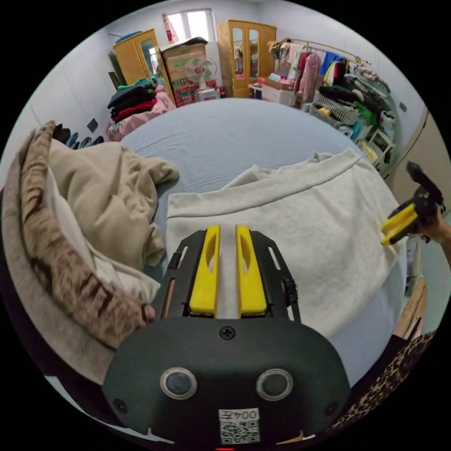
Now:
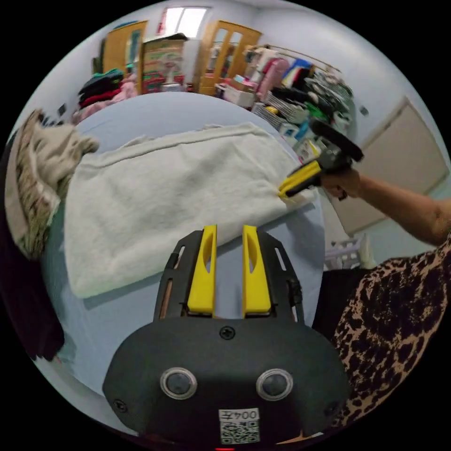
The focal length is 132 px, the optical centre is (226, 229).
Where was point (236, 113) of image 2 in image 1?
[327, 131]
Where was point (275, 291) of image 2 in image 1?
on the gripper
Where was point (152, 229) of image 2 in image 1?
[320, 307]
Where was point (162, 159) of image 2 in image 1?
[312, 213]
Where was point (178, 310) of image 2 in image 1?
on the gripper
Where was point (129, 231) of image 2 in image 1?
hidden
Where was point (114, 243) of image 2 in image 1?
hidden
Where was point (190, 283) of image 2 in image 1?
on the gripper
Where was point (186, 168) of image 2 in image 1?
[344, 231]
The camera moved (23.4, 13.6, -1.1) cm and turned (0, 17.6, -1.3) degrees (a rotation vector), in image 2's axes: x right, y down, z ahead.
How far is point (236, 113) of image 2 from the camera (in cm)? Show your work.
Match in image 1: (327, 131)
Lens distortion: too large to triangulate
Depth by eye ≈ 44.1 cm
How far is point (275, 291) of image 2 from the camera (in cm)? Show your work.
Match in image 1: it moves with the camera, so can't triangulate
Depth by eye ≈ 6.8 cm
